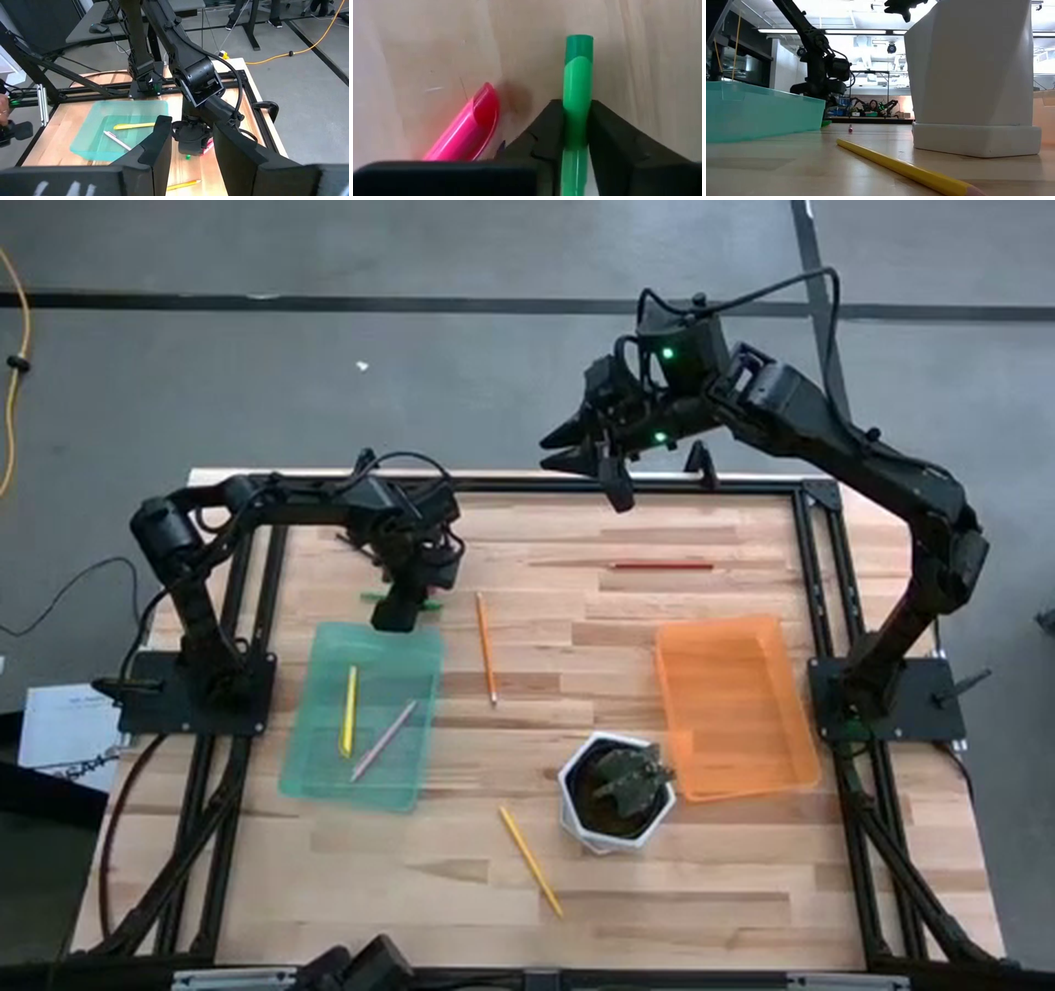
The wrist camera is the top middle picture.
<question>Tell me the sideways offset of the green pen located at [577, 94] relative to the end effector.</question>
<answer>0.1 in to the left.</answer>
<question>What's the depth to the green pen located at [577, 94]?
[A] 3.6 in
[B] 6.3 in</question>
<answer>[A]</answer>
